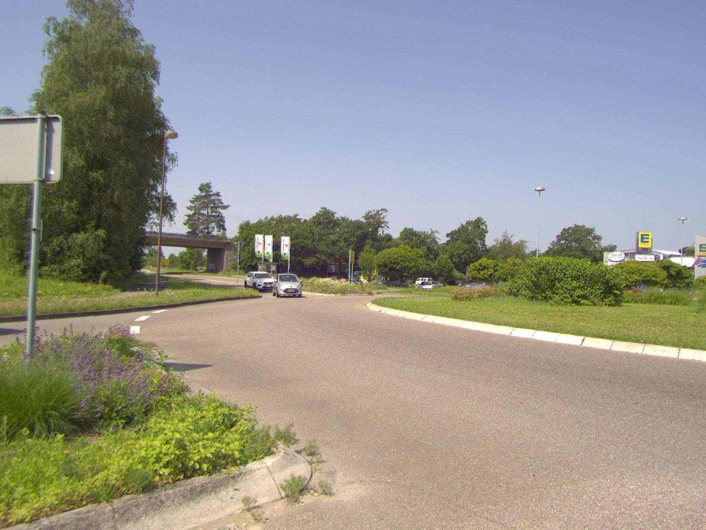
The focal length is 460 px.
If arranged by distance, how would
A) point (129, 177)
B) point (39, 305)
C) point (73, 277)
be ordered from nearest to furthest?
point (39, 305) → point (73, 277) → point (129, 177)

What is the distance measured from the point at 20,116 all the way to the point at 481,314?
1007 centimetres

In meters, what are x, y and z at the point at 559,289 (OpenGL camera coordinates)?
(7.41, -0.87, -16.93)

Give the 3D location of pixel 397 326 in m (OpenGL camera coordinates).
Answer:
(1.02, -1.39, -10.78)

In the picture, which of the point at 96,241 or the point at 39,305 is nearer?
the point at 39,305

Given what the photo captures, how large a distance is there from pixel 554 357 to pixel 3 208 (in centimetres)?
2949

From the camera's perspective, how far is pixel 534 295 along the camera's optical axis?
1752cm

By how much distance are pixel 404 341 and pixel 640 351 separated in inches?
158

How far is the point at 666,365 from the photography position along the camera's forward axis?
717 centimetres

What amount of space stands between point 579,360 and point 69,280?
2602 centimetres

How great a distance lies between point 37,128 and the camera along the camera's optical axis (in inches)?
204

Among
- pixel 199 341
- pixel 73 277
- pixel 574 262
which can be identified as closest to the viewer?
pixel 199 341

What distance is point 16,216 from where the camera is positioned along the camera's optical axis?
1011 inches

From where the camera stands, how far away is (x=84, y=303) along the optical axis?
13.9m

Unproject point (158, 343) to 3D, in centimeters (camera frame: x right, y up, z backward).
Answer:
(-357, -139, -817)

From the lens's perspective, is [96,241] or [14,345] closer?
[14,345]

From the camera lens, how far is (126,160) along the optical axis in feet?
93.3

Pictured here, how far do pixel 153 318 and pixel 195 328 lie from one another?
2.52 m

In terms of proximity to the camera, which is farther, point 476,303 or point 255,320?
point 476,303

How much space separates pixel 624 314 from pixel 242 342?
992 centimetres

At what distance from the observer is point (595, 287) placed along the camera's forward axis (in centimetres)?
1728

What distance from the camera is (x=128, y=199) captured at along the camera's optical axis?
96.6ft

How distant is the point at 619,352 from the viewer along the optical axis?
26.4ft
